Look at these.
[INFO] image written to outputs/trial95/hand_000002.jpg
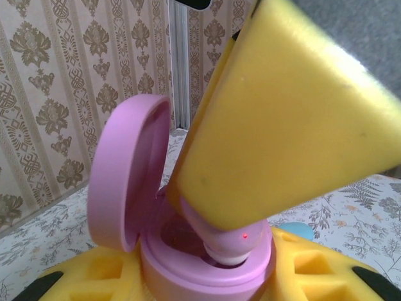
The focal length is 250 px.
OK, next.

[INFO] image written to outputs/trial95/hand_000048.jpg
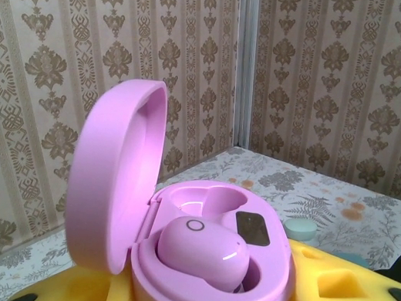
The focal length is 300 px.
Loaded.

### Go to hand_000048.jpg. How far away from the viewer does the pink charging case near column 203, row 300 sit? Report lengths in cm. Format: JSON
{"estimate_cm": 5.7}

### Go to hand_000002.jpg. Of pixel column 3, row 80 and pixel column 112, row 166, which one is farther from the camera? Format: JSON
{"estimate": "pixel column 3, row 80"}

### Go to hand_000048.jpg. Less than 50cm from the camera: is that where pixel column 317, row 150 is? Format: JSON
{"estimate": false}

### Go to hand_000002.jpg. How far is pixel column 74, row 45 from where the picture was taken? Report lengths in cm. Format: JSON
{"estimate_cm": 50.6}

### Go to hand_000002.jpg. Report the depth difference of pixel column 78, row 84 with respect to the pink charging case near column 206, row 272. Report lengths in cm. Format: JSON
{"estimate_cm": 47.8}

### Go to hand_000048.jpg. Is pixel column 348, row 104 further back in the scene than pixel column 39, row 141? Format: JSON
{"estimate": true}

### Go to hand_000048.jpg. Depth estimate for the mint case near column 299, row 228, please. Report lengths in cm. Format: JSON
{"estimate_cm": 54.3}

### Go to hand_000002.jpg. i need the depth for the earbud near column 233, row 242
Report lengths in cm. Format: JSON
{"estimate_cm": 5.2}

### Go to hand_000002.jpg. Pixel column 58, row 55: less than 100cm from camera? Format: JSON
{"estimate": true}

